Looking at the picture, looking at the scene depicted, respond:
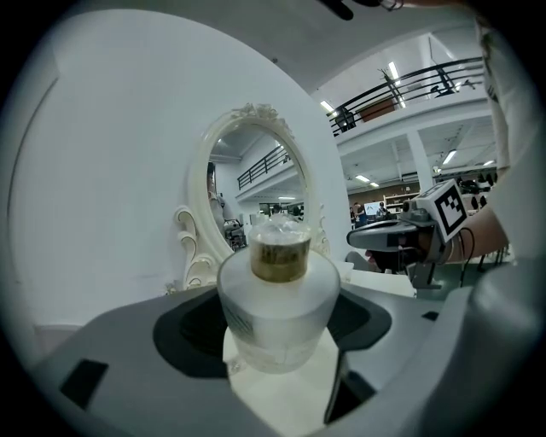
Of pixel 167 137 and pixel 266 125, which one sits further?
pixel 266 125

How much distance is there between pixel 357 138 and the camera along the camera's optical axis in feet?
7.402

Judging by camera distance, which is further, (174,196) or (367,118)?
(367,118)

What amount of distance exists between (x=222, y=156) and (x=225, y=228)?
22.9 centimetres

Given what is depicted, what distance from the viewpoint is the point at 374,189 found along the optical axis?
5028 mm

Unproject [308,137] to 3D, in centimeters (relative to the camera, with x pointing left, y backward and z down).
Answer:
(-19.9, -67.4, -48.3)

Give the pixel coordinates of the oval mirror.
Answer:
(256, 171)

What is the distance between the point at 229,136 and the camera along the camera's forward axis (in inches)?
15.08

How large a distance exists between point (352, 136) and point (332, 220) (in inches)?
107.35

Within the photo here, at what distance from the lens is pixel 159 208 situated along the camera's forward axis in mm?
264

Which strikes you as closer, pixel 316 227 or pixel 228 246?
pixel 228 246

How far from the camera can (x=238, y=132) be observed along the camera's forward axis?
40.8 centimetres

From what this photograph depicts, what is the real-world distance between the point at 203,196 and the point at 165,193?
0.107 metres

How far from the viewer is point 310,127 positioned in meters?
0.714

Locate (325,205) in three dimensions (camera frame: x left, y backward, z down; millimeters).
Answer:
(-290, -705, -81)

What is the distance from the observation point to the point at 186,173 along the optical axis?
292 mm

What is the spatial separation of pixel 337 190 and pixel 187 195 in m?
0.904

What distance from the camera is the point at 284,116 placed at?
0.548 metres
